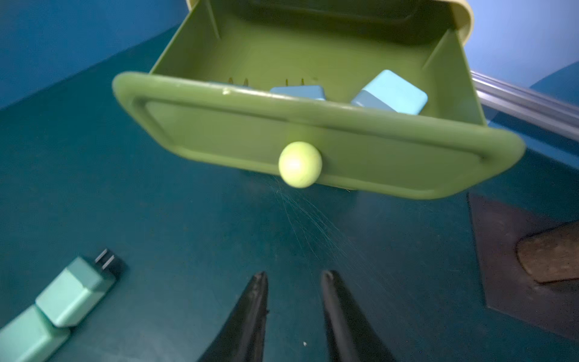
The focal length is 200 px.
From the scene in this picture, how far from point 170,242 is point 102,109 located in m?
0.306

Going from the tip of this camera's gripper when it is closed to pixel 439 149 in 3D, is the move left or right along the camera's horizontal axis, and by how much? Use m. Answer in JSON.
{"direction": "right", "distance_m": 0.074}

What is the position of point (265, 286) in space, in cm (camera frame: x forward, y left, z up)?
(9.0, 1.0, -4.5)

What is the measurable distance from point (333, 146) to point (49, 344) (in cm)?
31.7

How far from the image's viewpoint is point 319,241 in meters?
0.268

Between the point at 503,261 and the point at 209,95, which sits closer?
the point at 209,95

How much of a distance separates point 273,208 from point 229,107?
8.07 inches

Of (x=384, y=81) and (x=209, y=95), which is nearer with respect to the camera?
(x=209, y=95)

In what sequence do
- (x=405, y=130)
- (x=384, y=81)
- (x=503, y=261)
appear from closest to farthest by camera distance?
1. (x=405, y=130)
2. (x=384, y=81)
3. (x=503, y=261)

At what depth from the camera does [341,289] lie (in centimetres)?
8.1

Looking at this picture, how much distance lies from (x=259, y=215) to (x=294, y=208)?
5.0 centimetres

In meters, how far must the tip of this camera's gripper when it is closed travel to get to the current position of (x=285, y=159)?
0.062

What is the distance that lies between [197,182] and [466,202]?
413mm

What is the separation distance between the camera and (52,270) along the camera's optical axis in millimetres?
238

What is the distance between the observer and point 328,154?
11.8 centimetres

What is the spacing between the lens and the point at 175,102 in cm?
10.4

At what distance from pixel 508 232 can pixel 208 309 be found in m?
0.406

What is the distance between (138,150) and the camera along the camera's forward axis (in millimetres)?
336

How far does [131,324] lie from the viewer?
0.215 metres

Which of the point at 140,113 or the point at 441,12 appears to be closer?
the point at 140,113

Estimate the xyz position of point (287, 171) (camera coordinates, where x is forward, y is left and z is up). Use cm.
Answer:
(11.1, 0.0, 0.3)

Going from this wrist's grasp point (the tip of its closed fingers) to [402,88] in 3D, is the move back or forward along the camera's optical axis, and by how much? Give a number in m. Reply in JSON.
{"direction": "forward", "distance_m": 0.065}

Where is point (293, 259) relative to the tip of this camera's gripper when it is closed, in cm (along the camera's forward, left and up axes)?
(16.0, -0.7, -4.6)

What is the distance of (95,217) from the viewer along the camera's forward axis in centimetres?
27.2

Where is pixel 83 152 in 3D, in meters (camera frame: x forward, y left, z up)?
(0.328, 0.331, 0.037)

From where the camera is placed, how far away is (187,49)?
0.499 ft

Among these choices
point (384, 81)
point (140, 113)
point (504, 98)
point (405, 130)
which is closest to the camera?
point (405, 130)
